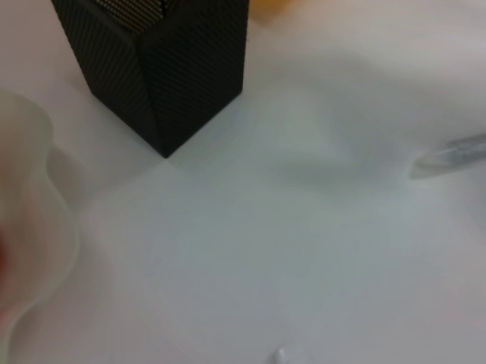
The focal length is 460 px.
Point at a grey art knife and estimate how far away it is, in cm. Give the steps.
Position in the image: (452, 155)
Edge pixels: (444, 145), (452, 171)
Span in pixels = √((452 − 444)² + (171 − 145)²) = 27 px
True span ≈ 1.7 cm
Distance = focal length × true span ÷ span in pixels = 460 × 1.7 ÷ 27 = 29.0 cm
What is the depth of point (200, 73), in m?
0.248
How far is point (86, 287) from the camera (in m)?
0.256
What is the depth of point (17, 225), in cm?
25.4
